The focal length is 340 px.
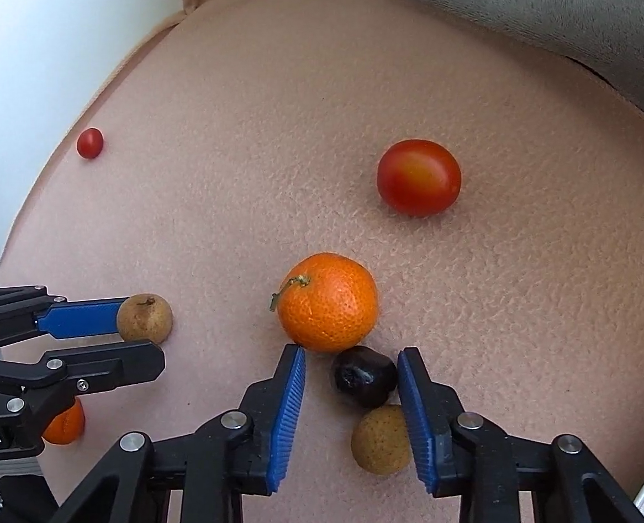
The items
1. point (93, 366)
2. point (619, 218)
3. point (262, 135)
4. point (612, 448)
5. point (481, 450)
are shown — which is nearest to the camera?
point (481, 450)

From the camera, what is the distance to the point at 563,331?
103 mm

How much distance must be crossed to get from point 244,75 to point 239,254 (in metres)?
0.116

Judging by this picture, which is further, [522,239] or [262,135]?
[262,135]

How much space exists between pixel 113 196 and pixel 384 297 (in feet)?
0.604

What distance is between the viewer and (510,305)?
0.367 ft

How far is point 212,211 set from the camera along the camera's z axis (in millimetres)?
160

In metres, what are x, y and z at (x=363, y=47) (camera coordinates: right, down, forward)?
(0.021, -0.120, 0.161)

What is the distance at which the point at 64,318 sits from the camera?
0.130m

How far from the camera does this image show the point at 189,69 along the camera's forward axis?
0.674 feet

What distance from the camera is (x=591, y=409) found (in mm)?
92

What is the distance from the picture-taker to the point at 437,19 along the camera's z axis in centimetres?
15.2

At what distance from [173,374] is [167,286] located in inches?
1.68

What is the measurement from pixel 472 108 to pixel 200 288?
0.150 m

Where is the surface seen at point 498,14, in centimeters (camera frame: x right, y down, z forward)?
(8.6, -12.7, 12.1)

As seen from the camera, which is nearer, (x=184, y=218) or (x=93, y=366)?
(x=93, y=366)

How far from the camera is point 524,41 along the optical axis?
0.124 metres

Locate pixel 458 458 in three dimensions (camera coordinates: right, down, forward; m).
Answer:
(0.031, 0.045, 0.064)

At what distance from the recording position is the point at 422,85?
5.67 inches

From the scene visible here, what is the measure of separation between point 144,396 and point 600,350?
0.688 feet

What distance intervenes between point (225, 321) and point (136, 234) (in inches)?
3.27

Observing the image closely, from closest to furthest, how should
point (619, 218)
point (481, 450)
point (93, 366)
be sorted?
point (481, 450)
point (619, 218)
point (93, 366)

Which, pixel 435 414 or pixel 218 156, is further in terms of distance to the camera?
pixel 218 156
